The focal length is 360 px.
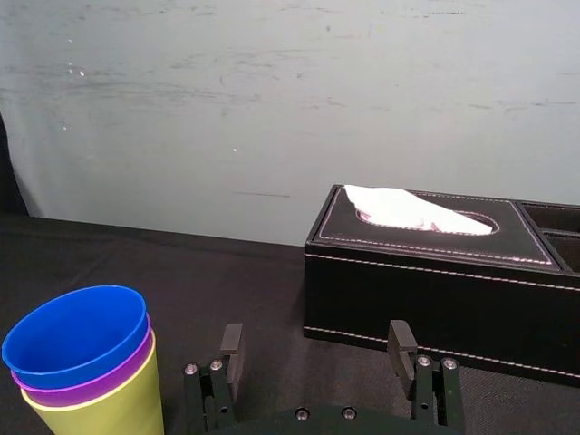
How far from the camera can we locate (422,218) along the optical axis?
0.946 ft

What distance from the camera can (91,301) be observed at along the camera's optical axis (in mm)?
208

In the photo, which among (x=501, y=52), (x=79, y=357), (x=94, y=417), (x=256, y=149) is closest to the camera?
(x=94, y=417)

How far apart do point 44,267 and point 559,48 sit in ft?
2.378

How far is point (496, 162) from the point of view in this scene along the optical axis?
0.578m

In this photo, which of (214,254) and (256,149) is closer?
(214,254)

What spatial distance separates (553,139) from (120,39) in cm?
75.9

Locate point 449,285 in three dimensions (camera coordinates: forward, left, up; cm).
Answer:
(25.1, -11.0, -4.4)

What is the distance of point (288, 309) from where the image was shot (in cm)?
34.2

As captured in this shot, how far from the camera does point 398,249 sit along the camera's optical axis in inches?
10.05

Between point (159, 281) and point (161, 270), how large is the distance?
0.022 metres

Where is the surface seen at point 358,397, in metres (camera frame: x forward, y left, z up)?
(0.257, -0.047, -0.126)

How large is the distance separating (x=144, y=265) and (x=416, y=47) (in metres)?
0.494

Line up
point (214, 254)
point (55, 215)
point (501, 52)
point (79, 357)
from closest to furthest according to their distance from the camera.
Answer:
point (79, 357), point (214, 254), point (501, 52), point (55, 215)

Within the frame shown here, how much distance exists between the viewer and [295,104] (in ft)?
2.051

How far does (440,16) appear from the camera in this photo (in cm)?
51.2

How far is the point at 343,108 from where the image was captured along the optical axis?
606mm

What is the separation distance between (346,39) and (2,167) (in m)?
0.679

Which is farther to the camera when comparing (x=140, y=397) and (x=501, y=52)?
(x=501, y=52)

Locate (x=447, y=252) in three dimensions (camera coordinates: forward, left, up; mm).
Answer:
(252, -109, -21)

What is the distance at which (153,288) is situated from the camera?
372 mm

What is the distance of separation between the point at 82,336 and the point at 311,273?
0.158 meters

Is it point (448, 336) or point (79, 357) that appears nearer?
point (79, 357)
